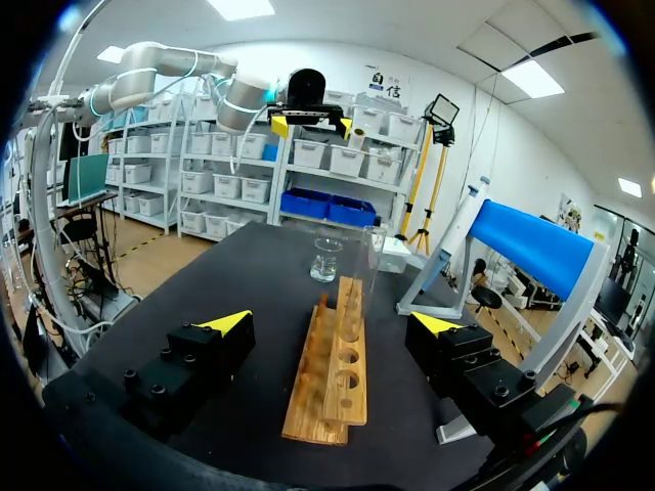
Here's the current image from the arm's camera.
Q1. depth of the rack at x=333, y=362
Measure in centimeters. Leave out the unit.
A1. 18

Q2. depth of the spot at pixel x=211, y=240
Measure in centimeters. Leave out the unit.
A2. 220

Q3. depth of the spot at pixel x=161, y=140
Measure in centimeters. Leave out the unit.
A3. 171

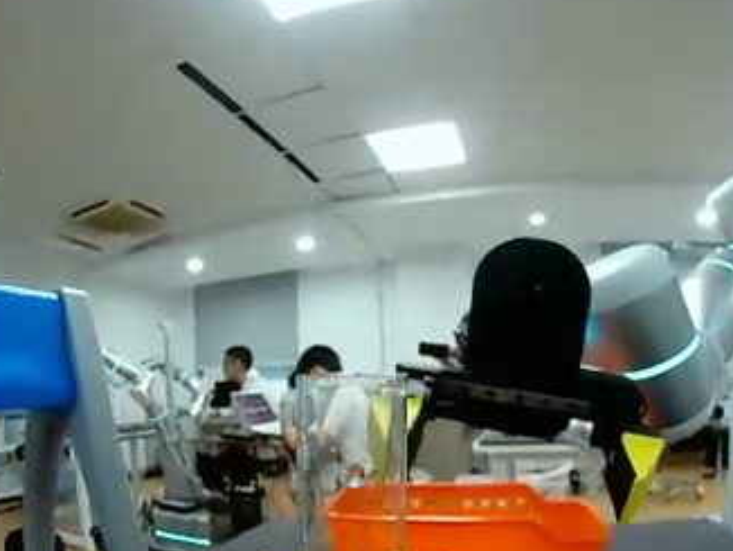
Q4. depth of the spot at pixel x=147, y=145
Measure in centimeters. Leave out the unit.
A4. 289

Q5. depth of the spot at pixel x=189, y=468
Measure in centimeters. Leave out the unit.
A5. 261

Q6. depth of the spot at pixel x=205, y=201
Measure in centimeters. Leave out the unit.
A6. 394

